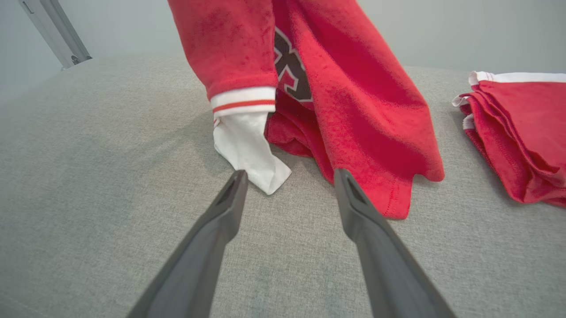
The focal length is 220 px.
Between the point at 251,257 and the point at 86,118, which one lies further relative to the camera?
the point at 86,118

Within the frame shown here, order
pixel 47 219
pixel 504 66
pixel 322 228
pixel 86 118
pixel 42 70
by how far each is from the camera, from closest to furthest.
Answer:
pixel 322 228 → pixel 47 219 → pixel 86 118 → pixel 504 66 → pixel 42 70

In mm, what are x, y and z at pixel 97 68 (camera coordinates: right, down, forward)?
(-388, -189, 442)

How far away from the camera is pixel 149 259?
18.1cm

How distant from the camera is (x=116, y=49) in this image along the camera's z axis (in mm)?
837

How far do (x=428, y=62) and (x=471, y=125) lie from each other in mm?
541

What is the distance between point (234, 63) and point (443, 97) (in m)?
0.302

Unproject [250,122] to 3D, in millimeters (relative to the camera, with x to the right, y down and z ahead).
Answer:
(-25, -29, 176)

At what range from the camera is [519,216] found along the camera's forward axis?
0.598ft

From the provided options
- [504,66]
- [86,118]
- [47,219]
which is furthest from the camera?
[504,66]

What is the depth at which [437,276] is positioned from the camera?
160 mm

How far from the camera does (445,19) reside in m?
0.569

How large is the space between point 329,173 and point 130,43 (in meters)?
0.990

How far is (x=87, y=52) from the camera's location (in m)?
0.881

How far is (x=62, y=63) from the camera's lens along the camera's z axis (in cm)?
77.8

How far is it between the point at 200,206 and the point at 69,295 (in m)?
0.129

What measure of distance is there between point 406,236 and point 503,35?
0.748 m

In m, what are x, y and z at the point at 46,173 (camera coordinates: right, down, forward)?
(-0.277, 0.017, 0.243)

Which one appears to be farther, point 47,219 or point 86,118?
point 86,118

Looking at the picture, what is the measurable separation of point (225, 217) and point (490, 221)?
227 millimetres

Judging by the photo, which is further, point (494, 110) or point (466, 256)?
point (494, 110)

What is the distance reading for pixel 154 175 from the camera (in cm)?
23.0

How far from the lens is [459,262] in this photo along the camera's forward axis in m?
0.165
